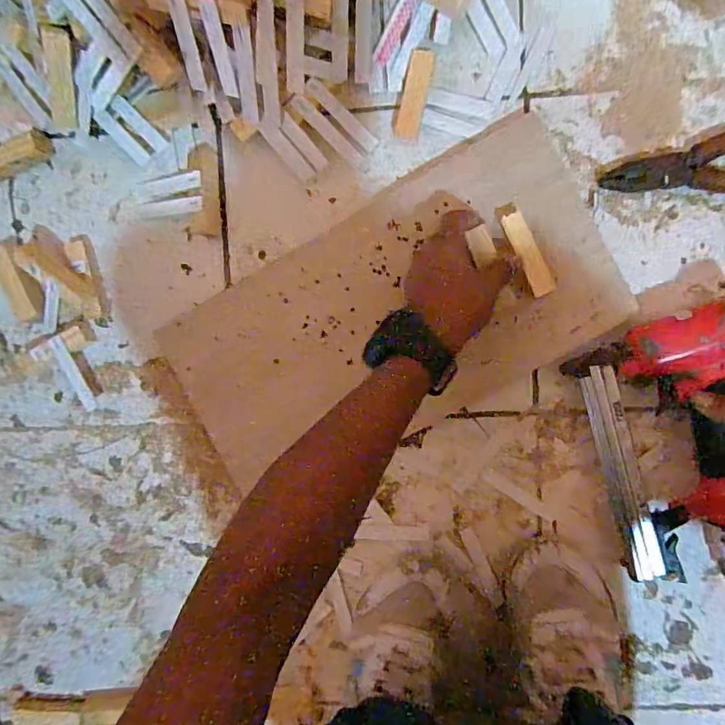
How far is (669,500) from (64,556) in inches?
24.52

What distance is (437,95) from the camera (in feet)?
1.52

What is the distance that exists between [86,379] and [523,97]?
52.1 centimetres

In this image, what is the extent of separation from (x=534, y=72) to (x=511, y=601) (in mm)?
495

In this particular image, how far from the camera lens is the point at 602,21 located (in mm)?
441

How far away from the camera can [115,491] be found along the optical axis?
54.8 cm

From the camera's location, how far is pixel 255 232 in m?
0.51

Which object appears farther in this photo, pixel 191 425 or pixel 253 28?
pixel 191 425

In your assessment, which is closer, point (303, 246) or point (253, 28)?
point (253, 28)

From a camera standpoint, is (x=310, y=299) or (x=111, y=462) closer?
(x=310, y=299)

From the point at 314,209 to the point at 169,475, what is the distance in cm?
31.8

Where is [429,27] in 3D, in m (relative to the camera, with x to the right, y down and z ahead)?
(0.063, -0.305, 0.446)

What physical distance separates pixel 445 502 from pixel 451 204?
290mm

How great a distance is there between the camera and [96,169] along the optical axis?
516 mm

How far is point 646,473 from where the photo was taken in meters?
0.43

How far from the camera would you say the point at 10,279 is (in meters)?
0.53

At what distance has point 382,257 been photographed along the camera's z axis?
467mm

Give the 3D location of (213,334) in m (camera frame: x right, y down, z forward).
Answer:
(-0.151, -0.028, 0.520)

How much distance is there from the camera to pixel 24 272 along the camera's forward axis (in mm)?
517

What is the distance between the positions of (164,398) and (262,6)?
0.37m

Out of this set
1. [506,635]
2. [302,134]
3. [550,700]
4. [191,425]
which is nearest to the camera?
[550,700]

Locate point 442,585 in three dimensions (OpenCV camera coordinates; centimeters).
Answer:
(7.7, 21.1, 45.4)

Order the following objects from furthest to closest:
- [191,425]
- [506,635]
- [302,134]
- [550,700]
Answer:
[191,425]
[302,134]
[506,635]
[550,700]
